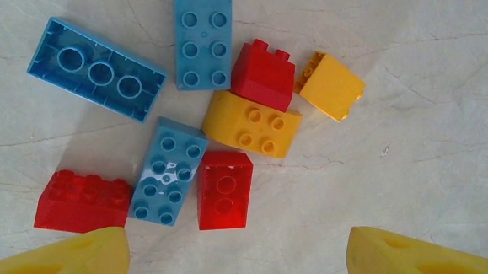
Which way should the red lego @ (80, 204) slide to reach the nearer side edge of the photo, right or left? left
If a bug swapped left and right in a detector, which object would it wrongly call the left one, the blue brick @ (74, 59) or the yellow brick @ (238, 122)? the yellow brick
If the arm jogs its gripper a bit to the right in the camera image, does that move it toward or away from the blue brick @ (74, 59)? away from
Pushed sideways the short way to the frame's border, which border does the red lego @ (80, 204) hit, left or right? left
